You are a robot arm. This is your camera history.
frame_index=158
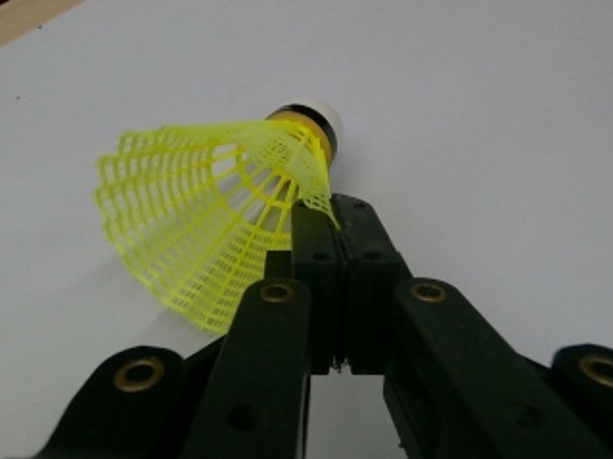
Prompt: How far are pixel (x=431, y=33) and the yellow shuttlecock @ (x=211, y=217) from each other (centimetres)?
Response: 14.0 centimetres.

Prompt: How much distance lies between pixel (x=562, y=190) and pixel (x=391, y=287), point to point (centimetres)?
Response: 10.0 centimetres.

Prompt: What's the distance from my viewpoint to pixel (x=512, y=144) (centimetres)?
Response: 15.5 centimetres.

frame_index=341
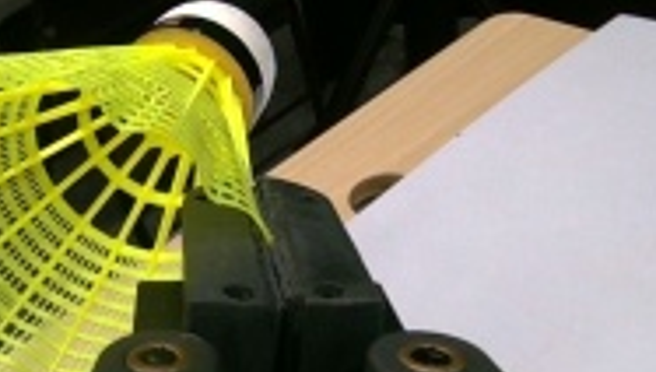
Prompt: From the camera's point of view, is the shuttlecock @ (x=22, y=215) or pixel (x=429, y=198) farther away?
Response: Pixel (x=429, y=198).

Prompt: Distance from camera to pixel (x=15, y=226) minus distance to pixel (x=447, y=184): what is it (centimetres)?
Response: -36.3 centimetres.

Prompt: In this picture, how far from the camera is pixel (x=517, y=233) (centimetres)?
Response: 46.4 centimetres.

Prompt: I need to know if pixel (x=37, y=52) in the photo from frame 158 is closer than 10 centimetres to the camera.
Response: Nope.

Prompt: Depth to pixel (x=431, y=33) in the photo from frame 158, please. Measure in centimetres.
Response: 19.5 centimetres.

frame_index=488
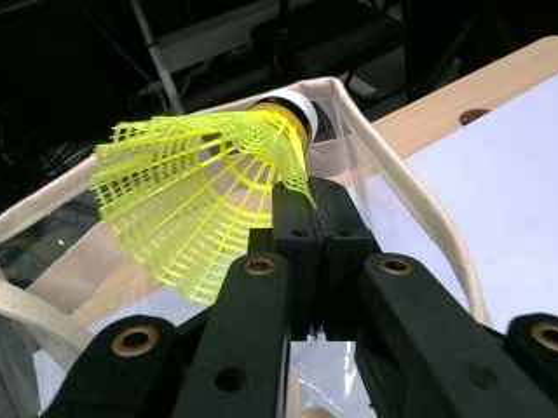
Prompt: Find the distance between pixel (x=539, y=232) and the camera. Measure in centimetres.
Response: 33.2 centimetres.

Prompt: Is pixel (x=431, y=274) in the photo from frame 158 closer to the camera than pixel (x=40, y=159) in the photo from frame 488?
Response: Yep.

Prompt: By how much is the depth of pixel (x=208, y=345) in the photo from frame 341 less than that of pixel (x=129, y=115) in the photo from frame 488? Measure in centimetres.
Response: 171.9 centimetres.

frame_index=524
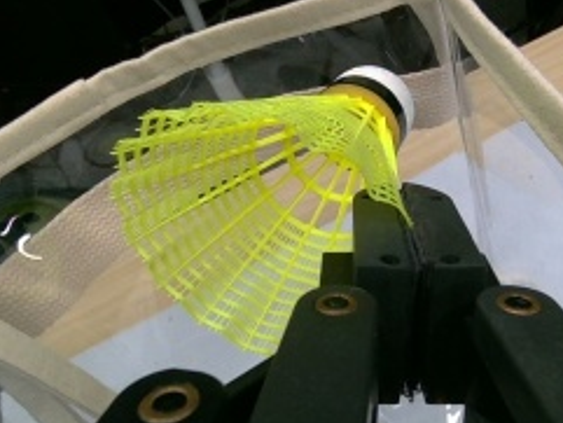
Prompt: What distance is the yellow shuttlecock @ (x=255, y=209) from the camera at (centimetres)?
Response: 16.6 centimetres.

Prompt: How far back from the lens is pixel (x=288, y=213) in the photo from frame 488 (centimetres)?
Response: 9.6 centimetres.

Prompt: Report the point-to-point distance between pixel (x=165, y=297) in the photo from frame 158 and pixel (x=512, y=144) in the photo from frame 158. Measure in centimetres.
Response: 13.4 centimetres.

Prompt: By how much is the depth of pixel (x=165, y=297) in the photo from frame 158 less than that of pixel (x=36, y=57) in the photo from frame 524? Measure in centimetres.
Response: 148.8 centimetres.

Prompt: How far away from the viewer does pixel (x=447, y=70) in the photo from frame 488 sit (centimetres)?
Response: 153.7 centimetres.

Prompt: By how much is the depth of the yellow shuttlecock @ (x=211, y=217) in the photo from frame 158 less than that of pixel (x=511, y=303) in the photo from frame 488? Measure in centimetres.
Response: 16.1 centimetres.

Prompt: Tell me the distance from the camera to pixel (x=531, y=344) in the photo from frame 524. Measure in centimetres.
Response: 6.0 centimetres.

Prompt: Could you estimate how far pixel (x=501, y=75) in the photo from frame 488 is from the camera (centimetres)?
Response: 53.1 centimetres.

